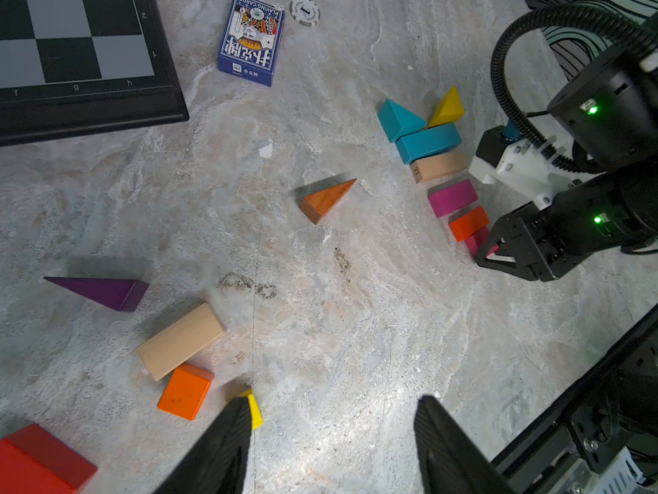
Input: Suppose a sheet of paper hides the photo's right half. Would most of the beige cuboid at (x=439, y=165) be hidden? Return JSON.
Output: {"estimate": "yes"}
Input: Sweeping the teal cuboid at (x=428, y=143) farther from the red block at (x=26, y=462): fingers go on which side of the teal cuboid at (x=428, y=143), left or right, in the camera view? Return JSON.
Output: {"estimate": "left"}
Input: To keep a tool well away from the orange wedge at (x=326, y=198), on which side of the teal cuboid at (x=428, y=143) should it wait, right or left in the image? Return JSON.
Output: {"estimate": "right"}
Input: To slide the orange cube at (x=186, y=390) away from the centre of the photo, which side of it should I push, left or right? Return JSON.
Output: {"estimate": "right"}
